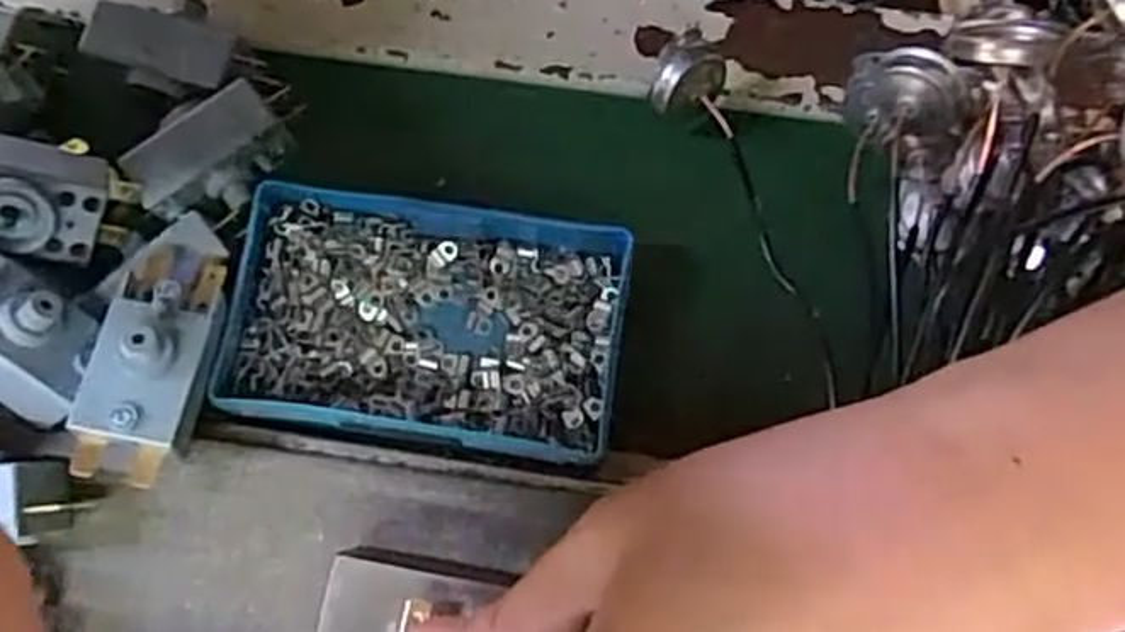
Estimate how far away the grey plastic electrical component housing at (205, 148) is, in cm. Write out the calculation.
Opposite edges: (141, 202), (279, 119)
Physical span ≈ 5.0 cm
Span in the image = √((279 - 141)² + (202 - 119)²) = 161 px
Focal length ≈ 1030 px
Depth = focal length · physical span / span in the image = 1030 · 5.0 / 161 = 32.0 cm
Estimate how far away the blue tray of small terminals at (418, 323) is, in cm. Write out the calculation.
Opposite edges: (231, 296), (618, 349)
Physical span ≈ 11.8 cm
Span in the image = √((618 - 231)² + (349 - 296)²) = 391 px
Depth = focal length · physical span / span in the image = 1030 · 11.8 / 391 = 31.1 cm
